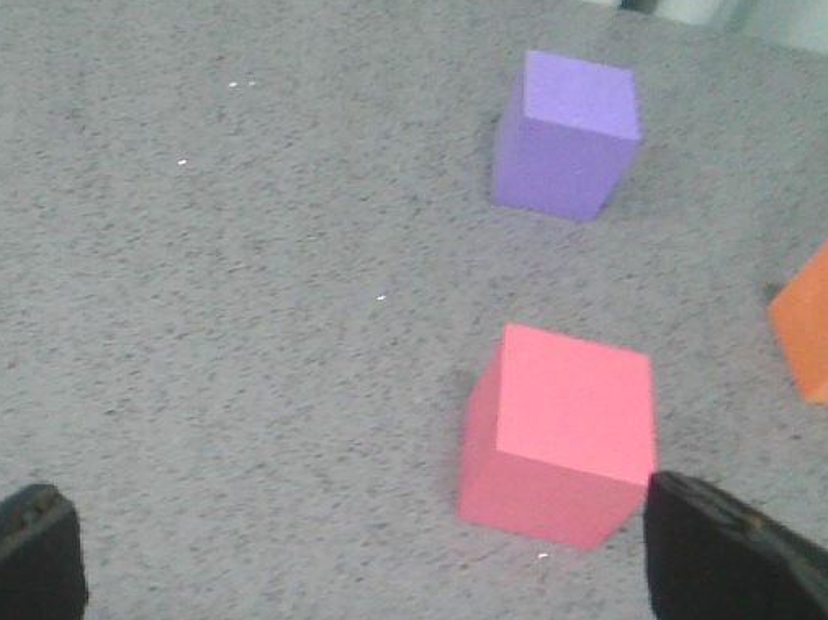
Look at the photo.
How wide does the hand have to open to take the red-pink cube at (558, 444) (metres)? around 0.079 m
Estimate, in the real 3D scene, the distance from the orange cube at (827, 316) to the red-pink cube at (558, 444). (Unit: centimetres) around 18.9 cm
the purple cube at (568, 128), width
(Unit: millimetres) around 75 mm
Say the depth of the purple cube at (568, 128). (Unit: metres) around 0.404 m
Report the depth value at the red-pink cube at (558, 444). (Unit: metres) around 0.291 m
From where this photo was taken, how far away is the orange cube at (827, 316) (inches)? around 15.3 in
